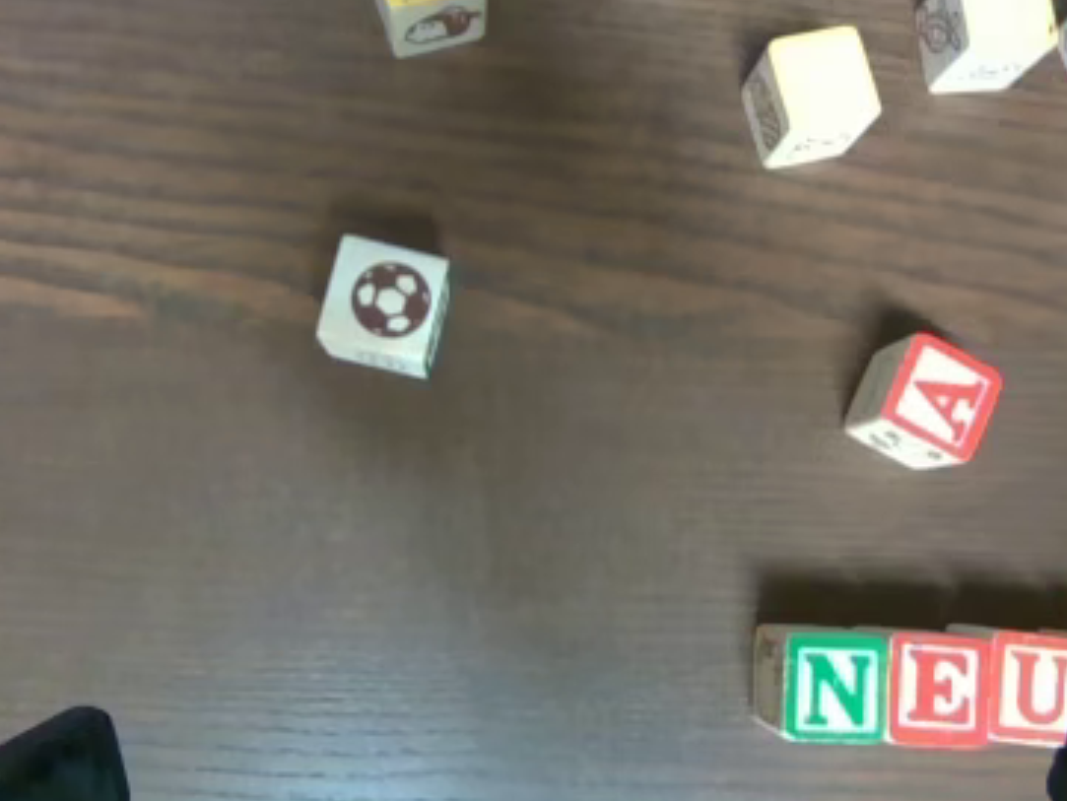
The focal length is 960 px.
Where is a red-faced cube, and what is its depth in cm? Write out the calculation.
Location: (923, 400)
Edge pixels: (868, 375), (982, 432)
Size in pixels = √((982 - 868)² + (432 - 375)²) = 127 px
True size ≈ 3.6 cm
Distance = focal length · true size / size in pixels = 960 · 3.6 / 127 = 27.2 cm
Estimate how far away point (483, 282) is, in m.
0.299
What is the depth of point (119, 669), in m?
0.272
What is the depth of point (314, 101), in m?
0.300
